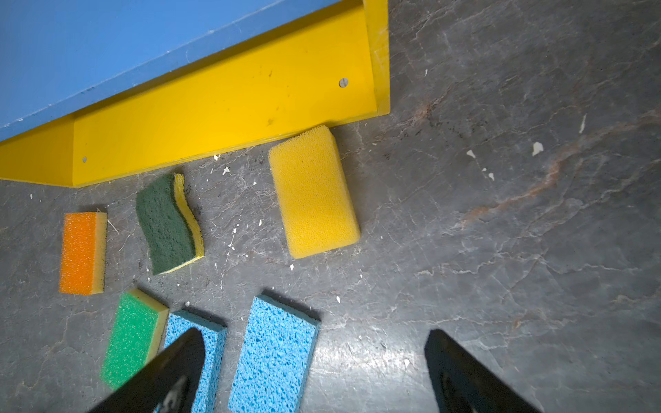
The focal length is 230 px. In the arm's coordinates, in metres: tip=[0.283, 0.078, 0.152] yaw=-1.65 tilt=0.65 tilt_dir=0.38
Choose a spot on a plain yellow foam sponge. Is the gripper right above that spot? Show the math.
Plain yellow foam sponge: at (320, 221)
Spot straight below the gripper: (365, 278)
Gap right in the picture: about -0.039 m
Gap up in the picture: about 0.052 m
Picture right, in the arm's axes = (cos(yaw), sin(yaw)) = (cos(-1.65), sin(-1.65)) = (-0.079, -0.997)
Picture up, in the arm's axes = (-sin(yaw), cos(yaw)) = (0.997, -0.079)
Move = gap right * picture right + gap up * picture up = -0.039 * (-0.079, -0.997) + 0.052 * (0.997, -0.079) = (0.055, 0.035) m
Goal = tip + move = (0.283, 0.078) + (0.055, 0.035) = (0.338, 0.113) m
Distance to move = sqrt(0.055^2 + 0.035^2) = 0.065 m
Lined up (within 0.02 m)? 0.065 >= 0.02, so no
